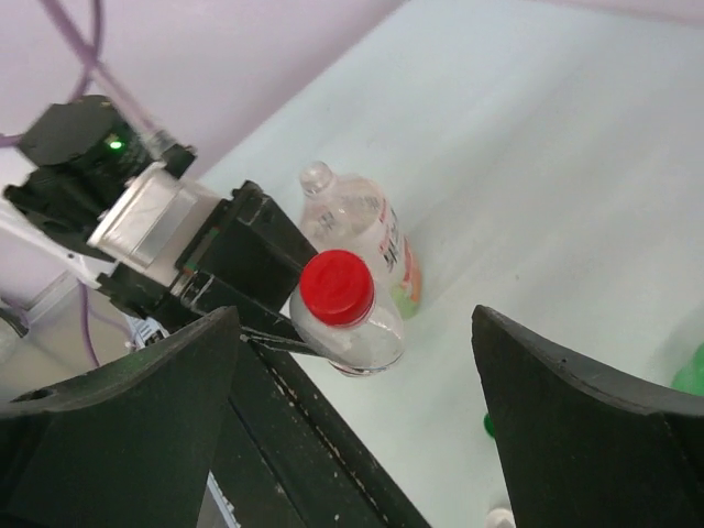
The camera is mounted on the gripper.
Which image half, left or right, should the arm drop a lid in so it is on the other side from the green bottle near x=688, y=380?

left

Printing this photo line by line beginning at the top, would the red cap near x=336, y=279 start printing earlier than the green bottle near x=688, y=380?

yes

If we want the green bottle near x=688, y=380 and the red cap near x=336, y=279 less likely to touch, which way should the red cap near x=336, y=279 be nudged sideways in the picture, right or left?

left

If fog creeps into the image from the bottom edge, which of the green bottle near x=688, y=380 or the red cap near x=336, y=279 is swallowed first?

the green bottle

